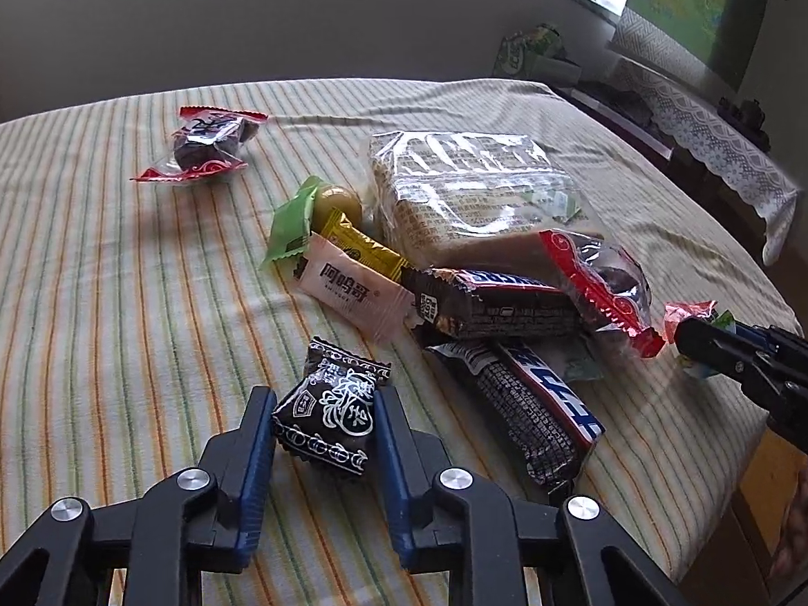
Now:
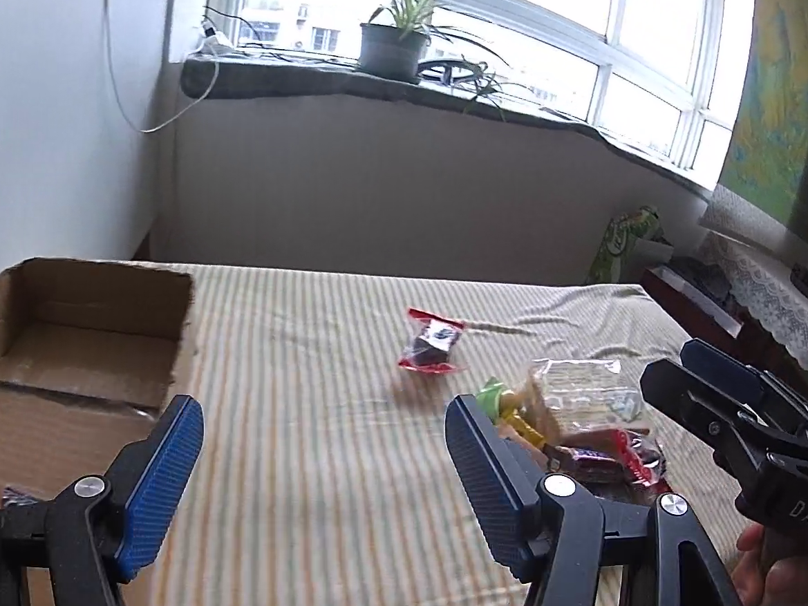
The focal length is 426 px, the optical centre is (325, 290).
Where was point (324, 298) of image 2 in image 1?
[74, 129]
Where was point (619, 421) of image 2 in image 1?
[548, 220]
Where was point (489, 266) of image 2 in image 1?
hidden
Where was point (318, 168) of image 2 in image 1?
[134, 19]
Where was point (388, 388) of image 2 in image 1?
[130, 221]
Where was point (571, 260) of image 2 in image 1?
hidden
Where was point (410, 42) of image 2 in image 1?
out of view
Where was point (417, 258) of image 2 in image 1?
hidden
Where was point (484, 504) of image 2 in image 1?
on the gripper
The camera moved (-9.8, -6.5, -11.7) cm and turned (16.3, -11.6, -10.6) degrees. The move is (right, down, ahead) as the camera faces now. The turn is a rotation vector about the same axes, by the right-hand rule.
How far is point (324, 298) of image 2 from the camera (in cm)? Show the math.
Same point in image 1: (74, 129)
Lens distortion: too large to triangulate
Depth by eye ≈ 40.3 cm
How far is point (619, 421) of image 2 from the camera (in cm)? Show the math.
Same point in image 1: (548, 220)
Lens distortion: too large to triangulate
Depth by eye ≈ 26.1 cm
